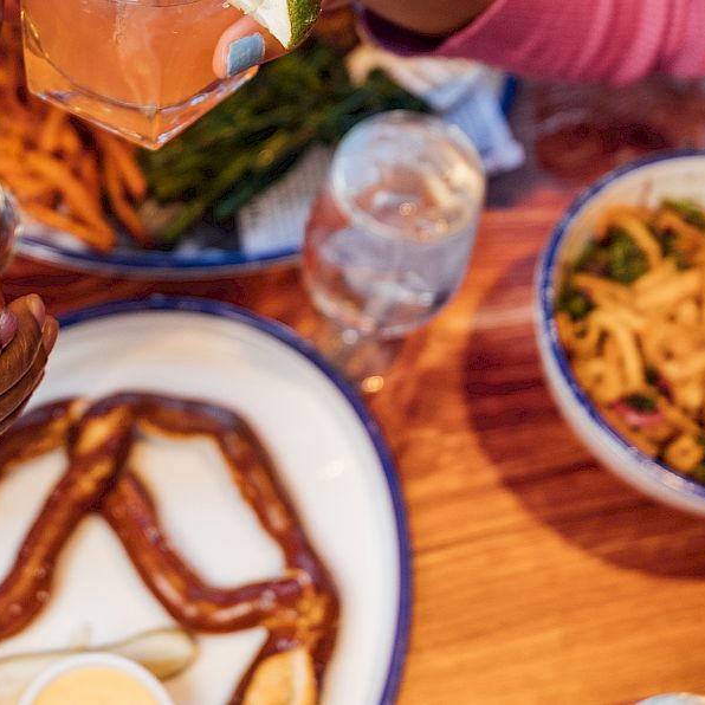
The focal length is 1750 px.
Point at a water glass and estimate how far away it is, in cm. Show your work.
Location: (389, 235)
Opposite edges: (347, 374), (426, 116)
Apparent size = √((426 - 347)² + (374 - 116)²) = 270 px
True size ≈ 10.3 cm
Depth = focal length × true size / apparent size = 1750 × 10.3 / 270 = 66.8 cm
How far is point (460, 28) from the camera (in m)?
0.693
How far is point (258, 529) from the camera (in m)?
0.646
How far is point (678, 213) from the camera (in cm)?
67.8
